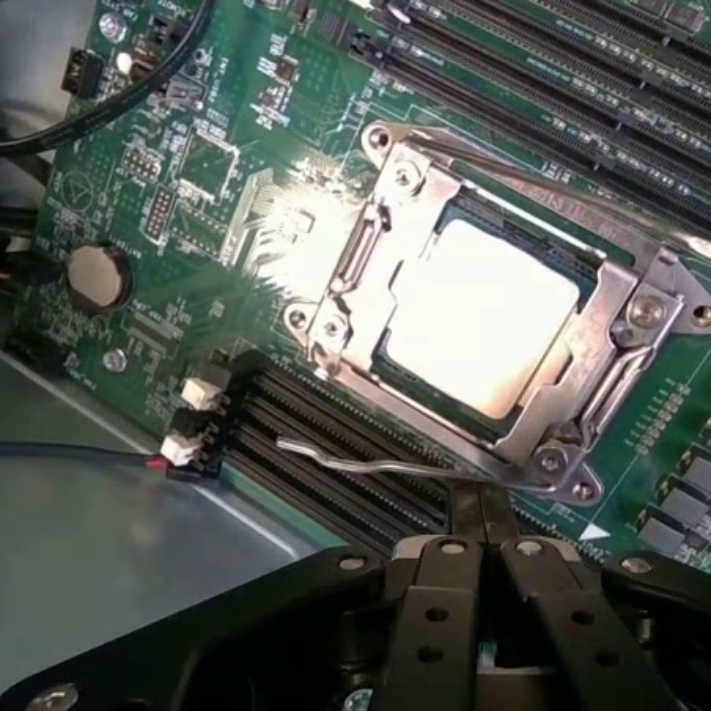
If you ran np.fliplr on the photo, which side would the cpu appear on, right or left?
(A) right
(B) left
B
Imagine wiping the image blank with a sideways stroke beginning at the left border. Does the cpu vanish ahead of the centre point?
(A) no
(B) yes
A
